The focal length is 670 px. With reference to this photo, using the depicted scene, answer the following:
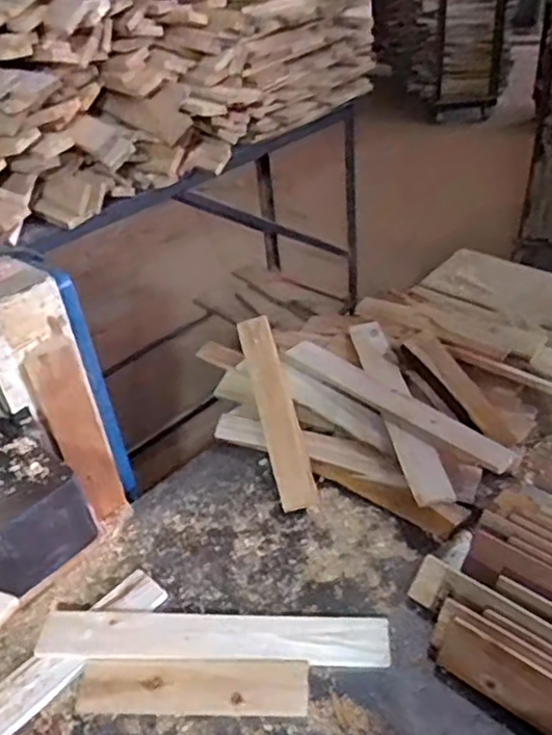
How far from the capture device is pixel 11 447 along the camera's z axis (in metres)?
0.909

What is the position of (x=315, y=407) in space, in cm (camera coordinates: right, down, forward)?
(7.5, 7.8, 125.5)

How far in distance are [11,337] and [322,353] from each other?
594 mm

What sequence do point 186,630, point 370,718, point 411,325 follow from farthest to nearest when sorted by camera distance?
point 411,325 → point 186,630 → point 370,718

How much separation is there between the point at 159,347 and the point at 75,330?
163.2cm

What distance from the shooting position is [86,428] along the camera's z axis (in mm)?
1026

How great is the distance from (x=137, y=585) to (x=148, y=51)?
1189 millimetres

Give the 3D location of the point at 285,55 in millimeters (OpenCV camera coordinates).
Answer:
(26, -819, 1840)

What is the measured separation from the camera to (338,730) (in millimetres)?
804

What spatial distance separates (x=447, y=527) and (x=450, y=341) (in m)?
0.404

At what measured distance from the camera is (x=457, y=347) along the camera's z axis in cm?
129.1

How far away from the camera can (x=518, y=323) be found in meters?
1.491

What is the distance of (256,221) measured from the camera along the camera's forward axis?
8.075 ft

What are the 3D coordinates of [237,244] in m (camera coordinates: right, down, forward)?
(-0.142, -0.447, 2.527)

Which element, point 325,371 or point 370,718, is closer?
point 370,718

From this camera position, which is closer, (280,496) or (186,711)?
(186,711)

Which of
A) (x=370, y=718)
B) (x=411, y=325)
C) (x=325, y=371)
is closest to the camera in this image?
(x=370, y=718)

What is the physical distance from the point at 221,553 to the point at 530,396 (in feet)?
2.066

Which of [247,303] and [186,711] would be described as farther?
[247,303]

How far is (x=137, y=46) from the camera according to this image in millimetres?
1569

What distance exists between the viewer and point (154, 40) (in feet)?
5.177

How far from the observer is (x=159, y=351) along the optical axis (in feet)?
8.692

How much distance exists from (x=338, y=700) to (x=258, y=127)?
1.431 meters
